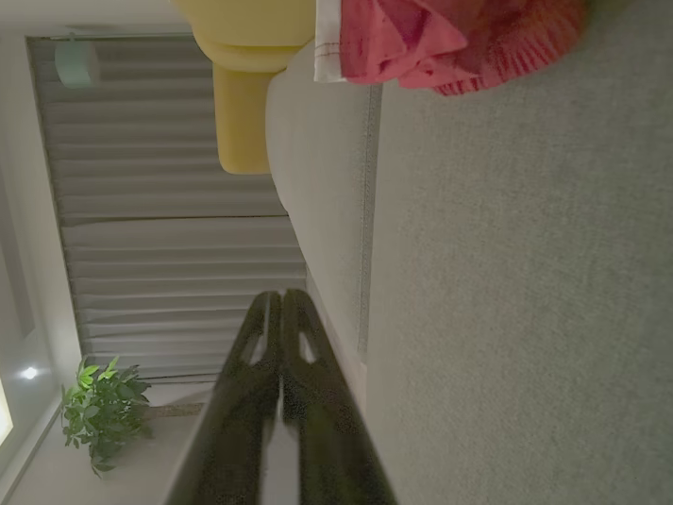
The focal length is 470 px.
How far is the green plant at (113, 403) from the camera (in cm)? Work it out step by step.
Real size ≈ 71.3 cm
Edges: (66, 444), (140, 380)
Size in pixels = √((140 − 66)² + (444 − 380)²) = 98 px
Distance = focal length × real size ÷ size in pixels = 470 × 71.3 ÷ 98 = 341.9 cm
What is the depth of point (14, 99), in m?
3.441
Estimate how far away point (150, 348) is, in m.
4.186
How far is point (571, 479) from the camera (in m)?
0.166
